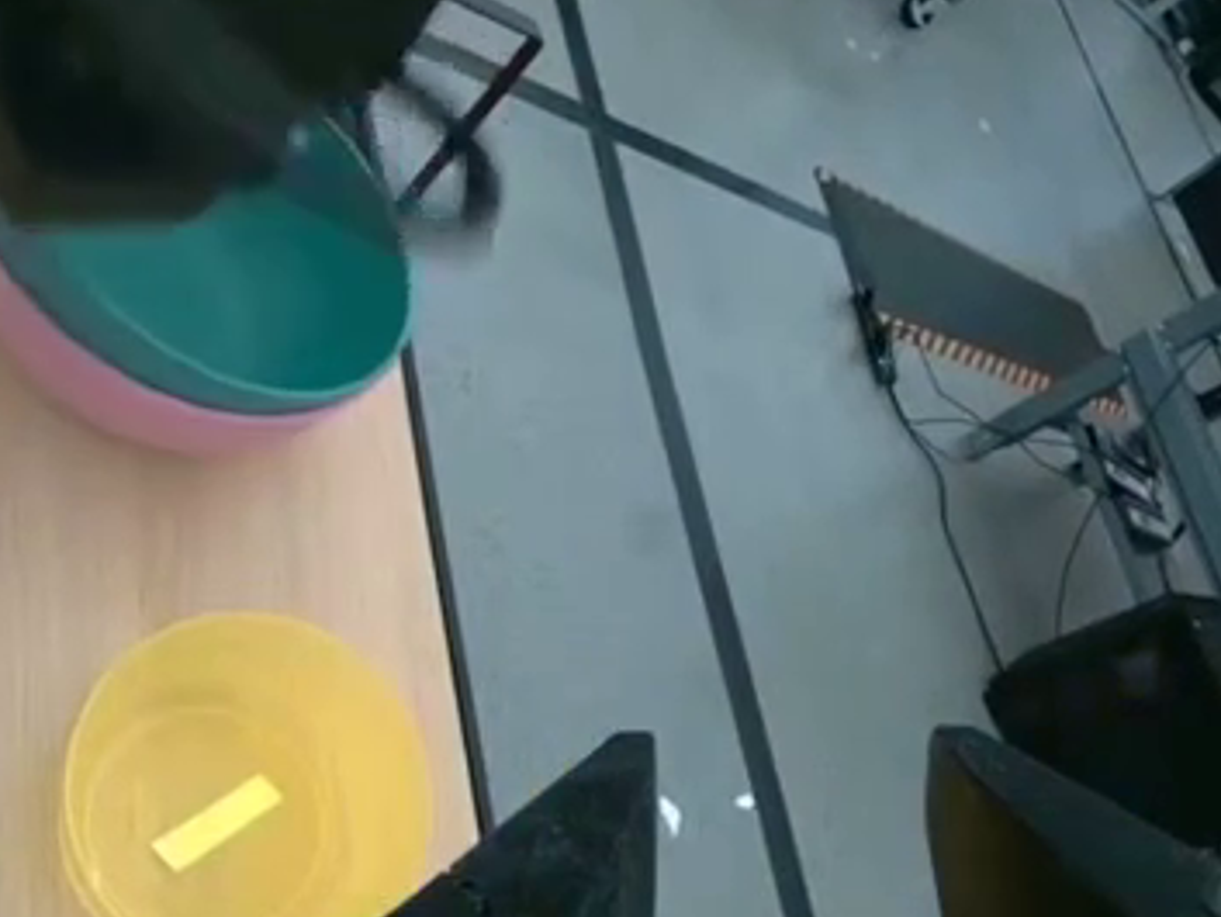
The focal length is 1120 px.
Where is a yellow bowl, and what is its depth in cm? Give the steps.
Position in the image: (247, 763)
Edge pixels: (68, 781), (430, 814)
Size in the image = √((430 - 68)² + (814 - 781)²) = 364 px
Real size ≈ 11.5 cm
Depth = focal length × real size / size in the image = 1120 × 11.5 / 364 = 35.4 cm
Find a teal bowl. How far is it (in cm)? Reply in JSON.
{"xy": [240, 302], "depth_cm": 43.5}
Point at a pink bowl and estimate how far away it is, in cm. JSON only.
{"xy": [133, 413], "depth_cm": 36.5}
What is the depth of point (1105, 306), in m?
3.90
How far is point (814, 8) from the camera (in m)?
3.29
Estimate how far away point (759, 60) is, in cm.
292.3
